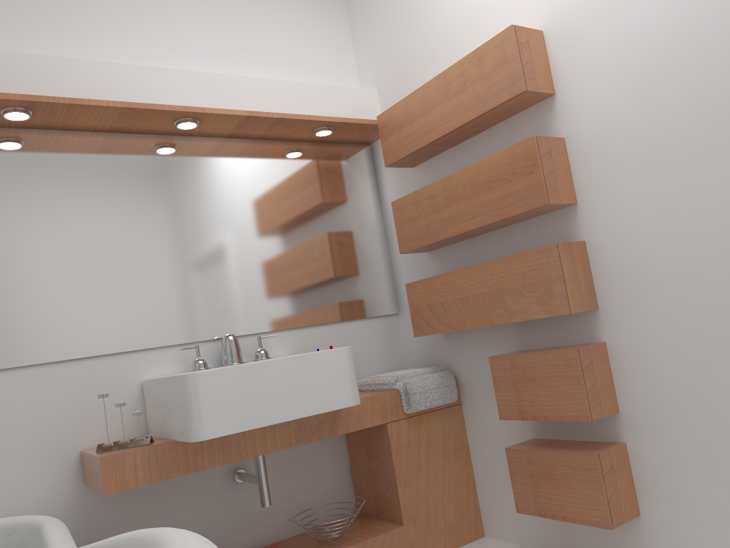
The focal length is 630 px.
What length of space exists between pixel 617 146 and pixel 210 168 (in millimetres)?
1654

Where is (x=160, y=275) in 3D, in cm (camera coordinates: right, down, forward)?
(-83, 1, 256)

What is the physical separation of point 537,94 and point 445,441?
1486mm

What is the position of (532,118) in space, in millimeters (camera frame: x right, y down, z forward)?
(635, -589, 2400)

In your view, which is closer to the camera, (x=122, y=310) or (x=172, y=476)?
(x=172, y=476)

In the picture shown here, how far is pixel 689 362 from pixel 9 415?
2.27m

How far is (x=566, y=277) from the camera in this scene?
7.07ft

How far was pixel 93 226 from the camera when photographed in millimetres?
2459

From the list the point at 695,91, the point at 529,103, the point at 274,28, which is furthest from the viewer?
the point at 274,28

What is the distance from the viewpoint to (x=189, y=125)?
2.59 meters

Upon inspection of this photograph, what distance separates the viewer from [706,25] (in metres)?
1.85

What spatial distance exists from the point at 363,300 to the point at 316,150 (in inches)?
30.2

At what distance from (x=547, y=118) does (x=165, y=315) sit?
167 cm

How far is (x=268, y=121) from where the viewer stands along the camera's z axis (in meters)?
2.72

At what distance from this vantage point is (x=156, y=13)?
277cm

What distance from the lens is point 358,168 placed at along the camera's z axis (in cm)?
321

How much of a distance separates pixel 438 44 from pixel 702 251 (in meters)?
1.47

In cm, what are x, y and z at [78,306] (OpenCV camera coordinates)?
(-108, 12, 238)

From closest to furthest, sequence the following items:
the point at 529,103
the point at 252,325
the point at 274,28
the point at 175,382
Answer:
the point at 175,382
the point at 529,103
the point at 252,325
the point at 274,28

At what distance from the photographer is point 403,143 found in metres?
2.79

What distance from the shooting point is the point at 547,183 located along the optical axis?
7.17ft

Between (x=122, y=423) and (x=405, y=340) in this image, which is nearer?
(x=122, y=423)

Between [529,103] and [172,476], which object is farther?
[529,103]
